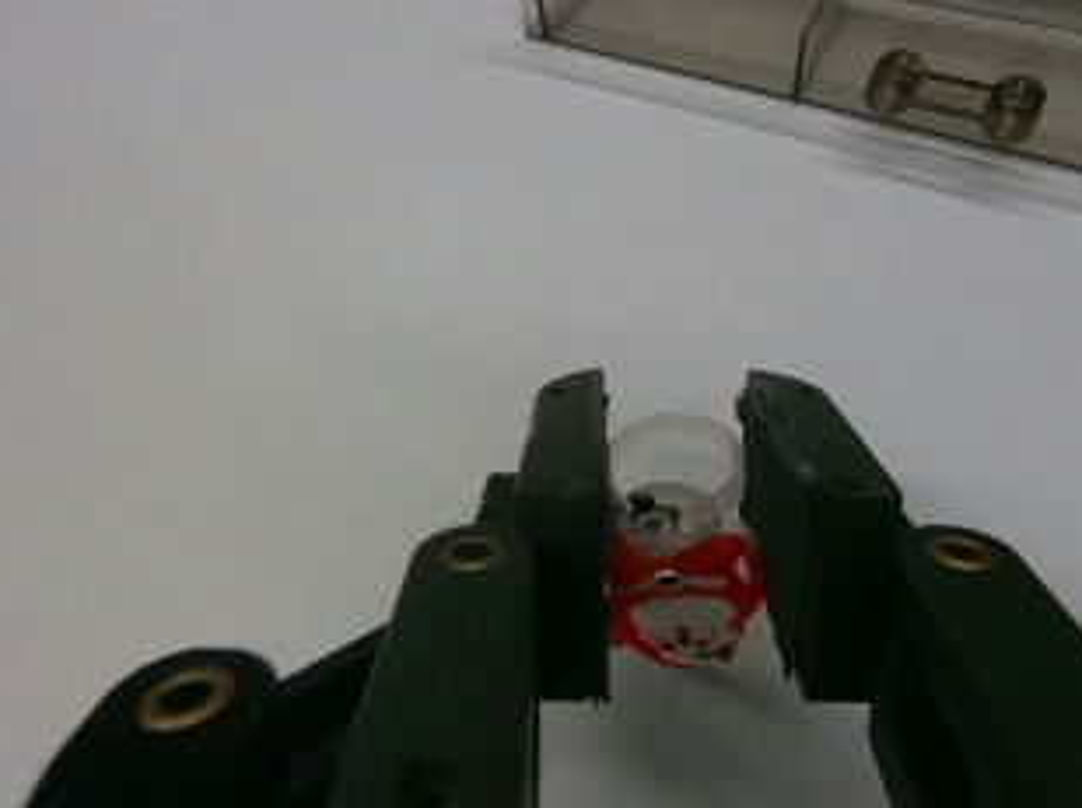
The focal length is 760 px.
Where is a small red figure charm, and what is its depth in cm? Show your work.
Pixel: (681, 557)
Opposite edges: (656, 660), (707, 507)
Span in the image = sqrt((707 - 656)^2 + (660 - 507)^2) = 161 px
Physical span: about 1.9 cm
Depth = focal length * physical span / span in the image = 760 * 1.9 / 161 = 9.0 cm
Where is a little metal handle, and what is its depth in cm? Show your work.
Pixel: (1003, 106)
Opposite edges: (872, 75), (1039, 115)
Span in the image = sqrt((1039 - 872)^2 + (115 - 75)^2) = 172 px
Physical span: about 3.5 cm
Depth = focal length * physical span / span in the image = 760 * 3.5 / 172 = 15.5 cm
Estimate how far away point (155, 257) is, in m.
0.17
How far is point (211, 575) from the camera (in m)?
0.13
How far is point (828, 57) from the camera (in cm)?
17.5
